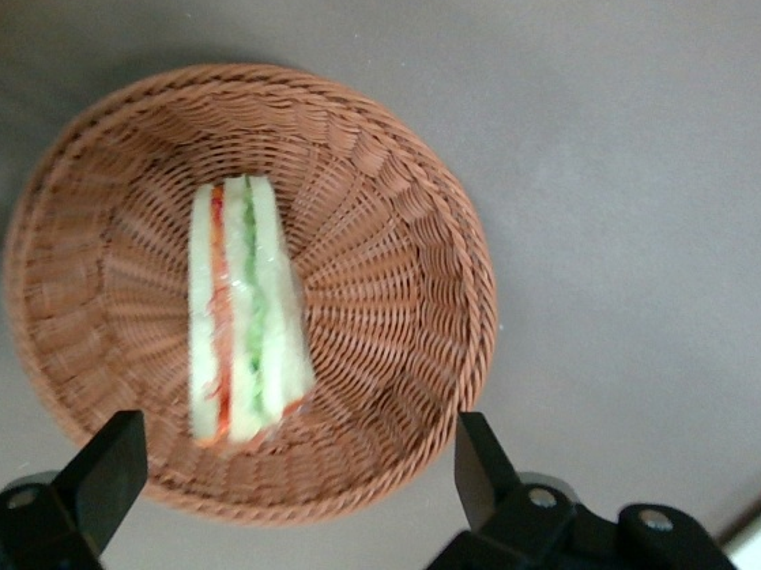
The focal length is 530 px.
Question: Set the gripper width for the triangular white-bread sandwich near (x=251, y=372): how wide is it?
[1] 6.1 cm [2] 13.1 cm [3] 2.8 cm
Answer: 1

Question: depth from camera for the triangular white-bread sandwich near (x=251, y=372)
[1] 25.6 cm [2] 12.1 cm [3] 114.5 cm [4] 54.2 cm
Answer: 1

